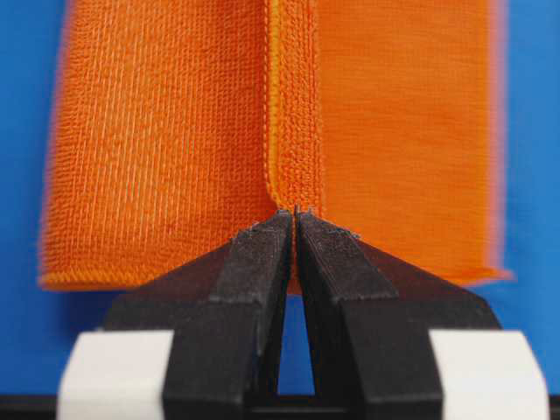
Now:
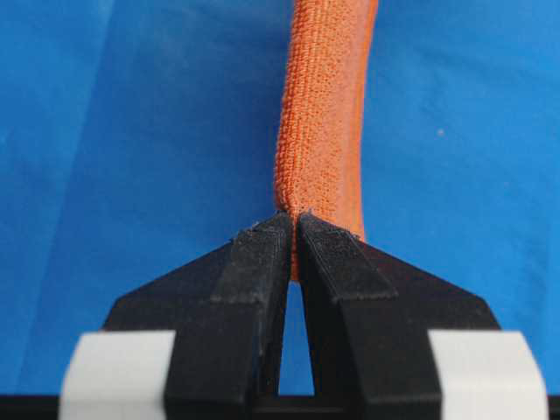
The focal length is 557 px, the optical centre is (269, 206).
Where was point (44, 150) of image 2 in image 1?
out of view
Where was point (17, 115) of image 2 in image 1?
out of view
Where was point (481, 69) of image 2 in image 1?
out of view
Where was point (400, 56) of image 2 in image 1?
out of view
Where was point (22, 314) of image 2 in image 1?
out of view
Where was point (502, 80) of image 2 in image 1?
out of view
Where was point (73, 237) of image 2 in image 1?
out of view
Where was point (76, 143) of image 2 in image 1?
out of view
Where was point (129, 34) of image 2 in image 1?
out of view
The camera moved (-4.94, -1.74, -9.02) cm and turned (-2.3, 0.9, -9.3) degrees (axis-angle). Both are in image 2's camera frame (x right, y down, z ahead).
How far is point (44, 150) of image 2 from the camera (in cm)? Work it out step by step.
Match in image 1: out of view, so can't triangulate
Depth by eye ~ 29.8 cm
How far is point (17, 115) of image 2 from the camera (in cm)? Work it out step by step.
Match in image 1: out of view, so can't triangulate
Depth by eye ~ 30.1 cm
